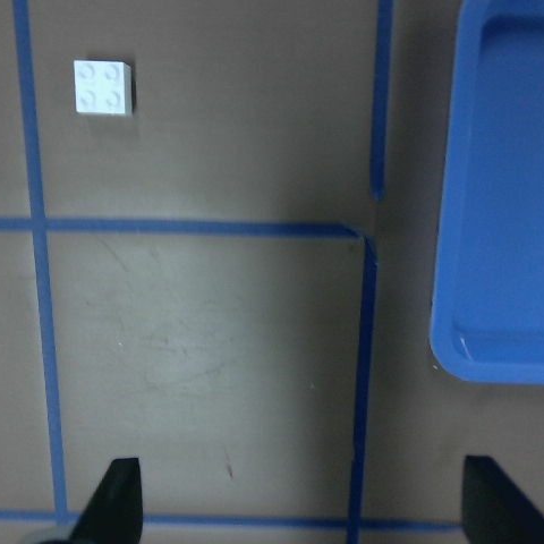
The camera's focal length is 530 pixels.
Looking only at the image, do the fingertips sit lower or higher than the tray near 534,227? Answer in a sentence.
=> The fingertips are lower in the image.
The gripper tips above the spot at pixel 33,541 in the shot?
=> Yes.
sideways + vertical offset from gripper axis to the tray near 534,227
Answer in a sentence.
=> 18 cm right and 7 cm up should do it.
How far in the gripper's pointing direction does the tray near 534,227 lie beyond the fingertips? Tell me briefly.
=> 23 cm ahead.
